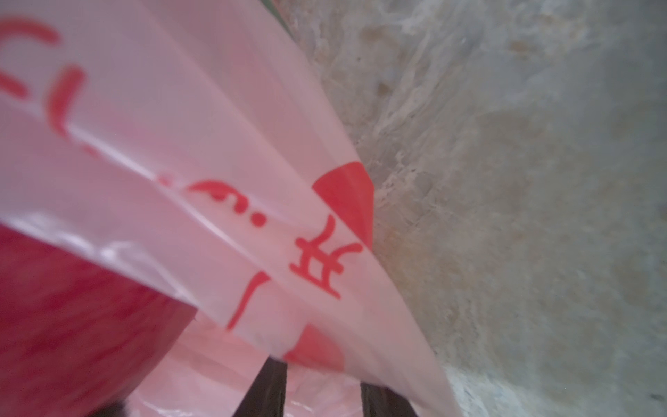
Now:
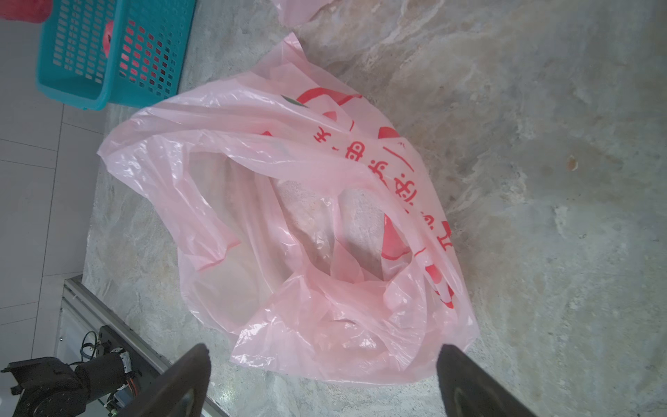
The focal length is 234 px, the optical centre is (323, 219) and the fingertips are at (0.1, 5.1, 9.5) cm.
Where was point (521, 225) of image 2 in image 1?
[577, 123]
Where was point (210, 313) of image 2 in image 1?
out of view
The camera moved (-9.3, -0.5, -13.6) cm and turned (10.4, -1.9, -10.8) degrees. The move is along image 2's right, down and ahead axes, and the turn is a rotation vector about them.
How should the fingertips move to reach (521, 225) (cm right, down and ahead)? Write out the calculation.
Match in image 1: (577, 123)
Lens distortion: small
Without the rotation = (577, 123) rotated by (-10.4, 1.9, 10.8) degrees = (594, 216)
Shift in x = 594 − 521 = 73 px
Pixels from centre = 594 − 323 = 271 px
Depth = (focal length × move right − pixels from centre × move ahead) / shift = (234 × (-9.3) − 271 × (-13.6)) / 73 = (-2176.2 − (-3685.6)) / 73 = 1509.4 / 73 = 20.7 cm
Right of the camera = (x − centre x) × depth / focal length = (521 − 323) × 20.7 / 234 = 17.5 cm
Down from the camera = (y − centre y) × depth / focal length = (225 − 219) × 20.7 / 234 = 0.5 cm
From the fingertips = (right, down, depth) − fingertips = (17.5, 0.5, 20.7) − (0.1, 5.1, 9.5) = (17.4, -4.6, 11.2) cm
Between the fingers? no
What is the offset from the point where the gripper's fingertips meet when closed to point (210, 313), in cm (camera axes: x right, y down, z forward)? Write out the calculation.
Match in image 1: out of view, so can't triangulate
Estimated depth ≈ 24.6 cm
Right of the camera ≈ -11.9 cm
Down from the camera ≈ 9.2 cm
From the fingertips = (right, down, depth) − fingertips = (-11.9, 9.2, 24.6) − (0.1, 5.1, 9.5) = (-12.0, 4.1, 15.1) cm
Between the fingers? no
